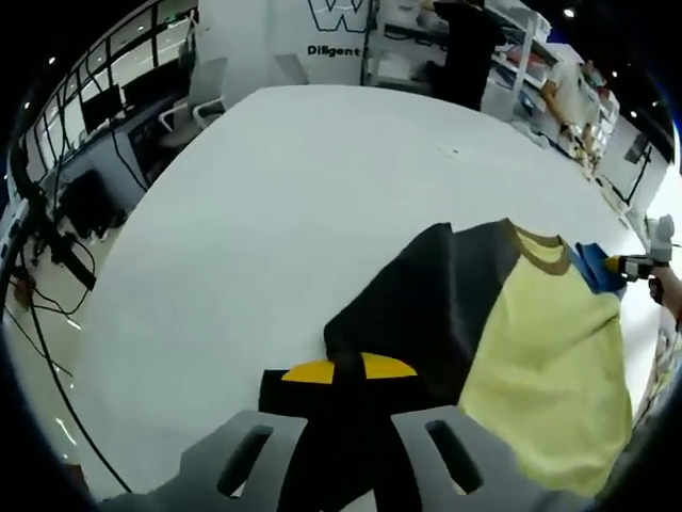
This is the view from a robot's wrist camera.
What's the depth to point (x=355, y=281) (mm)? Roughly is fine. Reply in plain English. Around 164 mm.
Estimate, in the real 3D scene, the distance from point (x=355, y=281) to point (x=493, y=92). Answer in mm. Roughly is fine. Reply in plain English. Approximately 2471 mm.
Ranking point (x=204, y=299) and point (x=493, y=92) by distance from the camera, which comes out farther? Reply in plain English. Point (x=493, y=92) lies farther out.
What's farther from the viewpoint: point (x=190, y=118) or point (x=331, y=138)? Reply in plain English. Point (x=190, y=118) is more distant.
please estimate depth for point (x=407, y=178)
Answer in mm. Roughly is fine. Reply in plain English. Around 258 mm.
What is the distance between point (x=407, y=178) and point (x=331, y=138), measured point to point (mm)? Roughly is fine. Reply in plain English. The distance is about 146 mm.
